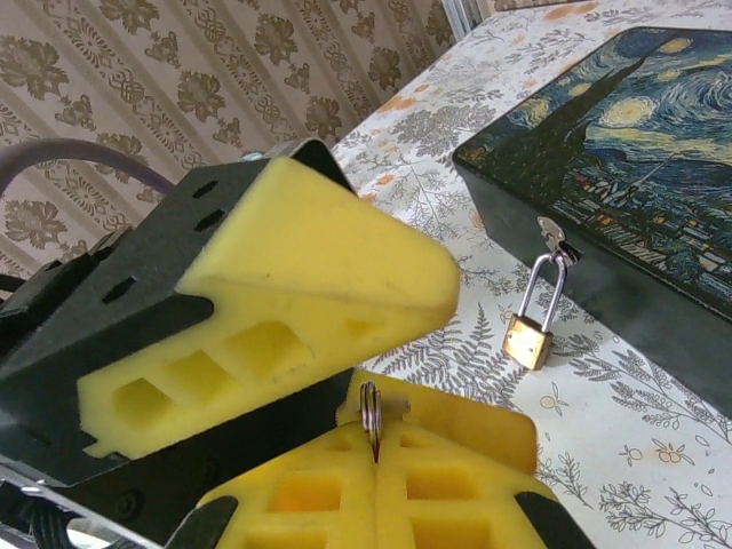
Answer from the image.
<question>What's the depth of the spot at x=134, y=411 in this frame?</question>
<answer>7.1 cm.</answer>
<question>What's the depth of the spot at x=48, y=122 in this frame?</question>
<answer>55.9 cm.</answer>
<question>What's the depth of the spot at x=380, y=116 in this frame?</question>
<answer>67.6 cm.</answer>
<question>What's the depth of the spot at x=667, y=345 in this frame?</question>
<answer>22.6 cm.</answer>
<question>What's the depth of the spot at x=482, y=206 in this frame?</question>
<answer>34.9 cm.</answer>
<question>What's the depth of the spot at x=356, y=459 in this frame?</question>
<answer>7.4 cm.</answer>
